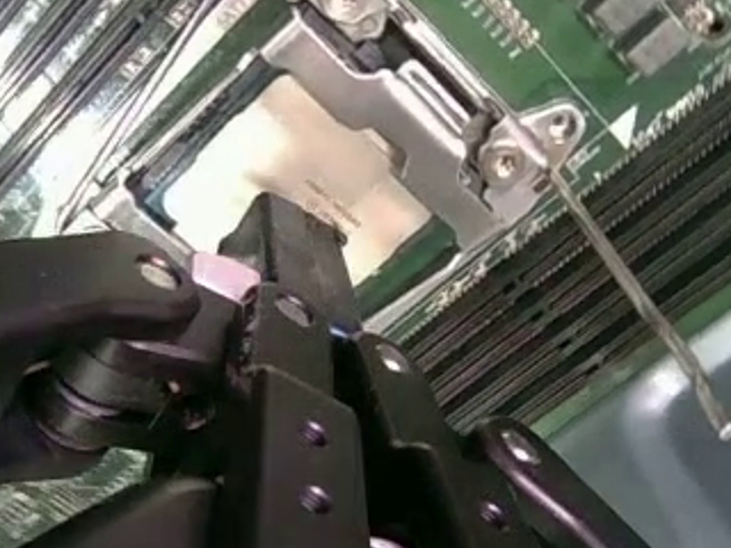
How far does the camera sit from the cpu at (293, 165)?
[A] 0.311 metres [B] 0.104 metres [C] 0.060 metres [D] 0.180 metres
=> D
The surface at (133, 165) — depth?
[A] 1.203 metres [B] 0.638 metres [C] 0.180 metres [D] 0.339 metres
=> C
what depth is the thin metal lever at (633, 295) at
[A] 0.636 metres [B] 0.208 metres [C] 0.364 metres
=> B
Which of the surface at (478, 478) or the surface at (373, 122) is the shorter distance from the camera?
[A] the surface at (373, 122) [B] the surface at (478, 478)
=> B
